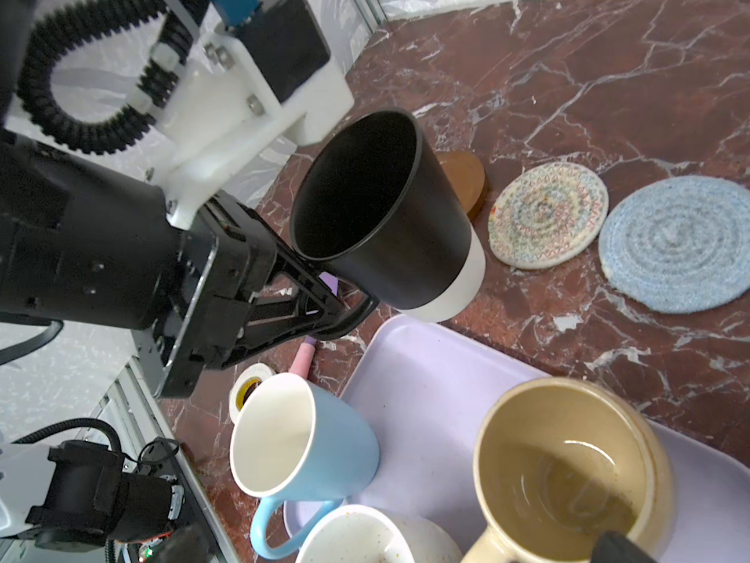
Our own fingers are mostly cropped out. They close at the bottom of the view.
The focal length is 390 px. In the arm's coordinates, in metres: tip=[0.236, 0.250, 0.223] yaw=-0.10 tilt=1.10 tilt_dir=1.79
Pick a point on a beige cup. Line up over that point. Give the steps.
Beige cup: at (571, 464)
Where the gripper would land: (524, 559)
Offset right in the picture: about 0.021 m
Offset up in the picture: about 0.053 m
Picture right, in the arm's axes = (cos(yaw), sin(yaw)) = (cos(-0.10), sin(-0.10)) = (0.995, -0.100)
Picture up, in the arm's axes = (-sin(yaw), cos(yaw)) = (0.100, 0.995)
Move = offset right * picture right + offset up * picture up = 0.021 * (0.995, -0.100) + 0.053 * (0.100, 0.995) = (0.026, 0.051) m
Target = tip + move = (0.236, 0.250) + (0.026, 0.051) = (0.262, 0.301) m
Length of the move = sqrt(0.026^2 + 0.051^2) = 0.057 m
Lined up before the move (within 0.02 m)? 0.057 >= 0.02, so no
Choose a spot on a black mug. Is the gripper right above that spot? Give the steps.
Black mug: at (381, 227)
Where the gripper would land: (524, 559)
Offset right in the picture: about -0.020 m
Offset up in the picture: about 0.133 m
Picture right, in the arm's axes = (cos(yaw), sin(yaw)) = (cos(-0.10), sin(-0.10)) = (0.995, -0.100)
Picture up, in the arm's axes = (-sin(yaw), cos(yaw)) = (0.100, 0.995)
Move = offset right * picture right + offset up * picture up = -0.020 * (0.995, -0.100) + 0.133 * (0.100, 0.995) = (-0.007, 0.134) m
Target = tip + move = (0.236, 0.250) + (-0.007, 0.134) = (0.229, 0.384) m
Length of the move = sqrt((-0.007)^2 + 0.134^2) = 0.134 m
Lined up (within 0.02 m)? 0.134 >= 0.02, so no
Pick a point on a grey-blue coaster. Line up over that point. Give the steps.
Grey-blue coaster: at (687, 239)
Where the gripper would land: (524, 559)
Offset right in the picture: about 0.133 m
Offset up in the picture: about 0.190 m
Picture right, in the arm's axes = (cos(yaw), sin(yaw)) = (cos(-0.10), sin(-0.10)) = (0.995, -0.100)
Picture up, in the arm's axes = (-sin(yaw), cos(yaw)) = (0.100, 0.995)
Move = offset right * picture right + offset up * picture up = 0.133 * (0.995, -0.100) + 0.190 * (0.100, 0.995) = (0.151, 0.176) m
Target = tip + move = (0.236, 0.250) + (0.151, 0.176) = (0.387, 0.426) m
Length of the move = sqrt(0.151^2 + 0.176^2) = 0.232 m
Lined up before the move (within 0.02 m)? 0.232 >= 0.02, so no
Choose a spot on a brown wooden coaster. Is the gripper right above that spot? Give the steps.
Brown wooden coaster: at (462, 166)
Where the gripper would land: (524, 559)
Offset right in the picture: about -0.022 m
Offset up in the picture: about 0.355 m
Picture right, in the arm's axes = (cos(yaw), sin(yaw)) = (cos(-0.10), sin(-0.10)) = (0.995, -0.100)
Picture up, in the arm's axes = (-sin(yaw), cos(yaw)) = (0.100, 0.995)
Move = offset right * picture right + offset up * picture up = -0.022 * (0.995, -0.100) + 0.355 * (0.100, 0.995) = (0.014, 0.355) m
Target = tip + move = (0.236, 0.250) + (0.014, 0.355) = (0.250, 0.605) m
Length of the move = sqrt(0.014^2 + 0.355^2) = 0.355 m
Lined up (within 0.02 m)? 0.355 >= 0.02, so no
